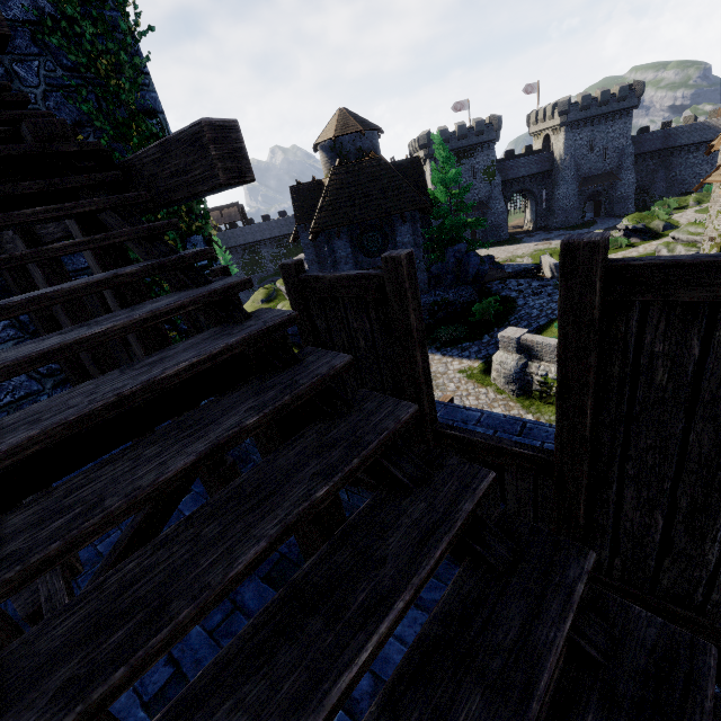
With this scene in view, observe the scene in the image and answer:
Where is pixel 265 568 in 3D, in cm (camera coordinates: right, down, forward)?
(-94, 204, 355)

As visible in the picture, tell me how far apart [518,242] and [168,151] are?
5841cm

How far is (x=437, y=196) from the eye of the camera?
23578 millimetres

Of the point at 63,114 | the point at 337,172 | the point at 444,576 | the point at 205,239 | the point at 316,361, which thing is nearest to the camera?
the point at 316,361

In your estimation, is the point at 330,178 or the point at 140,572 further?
the point at 330,178

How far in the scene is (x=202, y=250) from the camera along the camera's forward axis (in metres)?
2.07

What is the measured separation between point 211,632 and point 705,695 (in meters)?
3.41

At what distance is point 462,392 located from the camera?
1822 centimetres

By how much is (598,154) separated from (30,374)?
230ft

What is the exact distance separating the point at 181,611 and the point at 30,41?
9.15m

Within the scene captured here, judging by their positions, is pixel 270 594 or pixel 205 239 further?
pixel 205 239

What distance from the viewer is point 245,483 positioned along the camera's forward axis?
1287mm

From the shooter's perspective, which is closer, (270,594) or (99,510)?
(99,510)

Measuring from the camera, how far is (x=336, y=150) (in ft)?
101

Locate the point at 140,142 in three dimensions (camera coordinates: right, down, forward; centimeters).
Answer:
(-432, -428, 707)

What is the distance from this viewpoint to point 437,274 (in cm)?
2425

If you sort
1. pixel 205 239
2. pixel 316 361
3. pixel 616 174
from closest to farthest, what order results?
pixel 316 361
pixel 205 239
pixel 616 174

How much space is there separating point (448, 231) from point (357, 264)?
21.3 ft

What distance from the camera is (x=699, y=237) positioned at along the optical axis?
23.8 m

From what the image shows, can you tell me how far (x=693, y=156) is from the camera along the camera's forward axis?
172 ft

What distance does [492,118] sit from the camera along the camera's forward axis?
168ft

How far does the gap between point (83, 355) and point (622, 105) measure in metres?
71.2

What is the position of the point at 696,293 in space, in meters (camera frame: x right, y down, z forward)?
(1.25, -0.25, 1.34)
